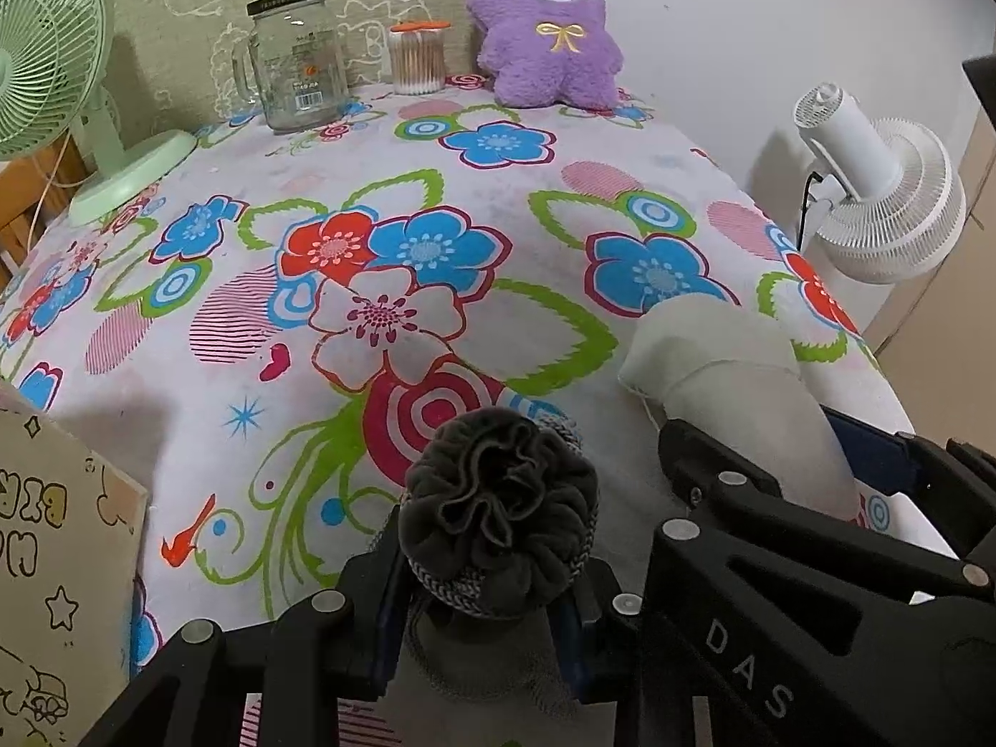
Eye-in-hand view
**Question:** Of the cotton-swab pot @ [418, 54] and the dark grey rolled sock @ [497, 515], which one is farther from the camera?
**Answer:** cotton-swab pot

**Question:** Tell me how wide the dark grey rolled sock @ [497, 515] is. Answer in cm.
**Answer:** 4

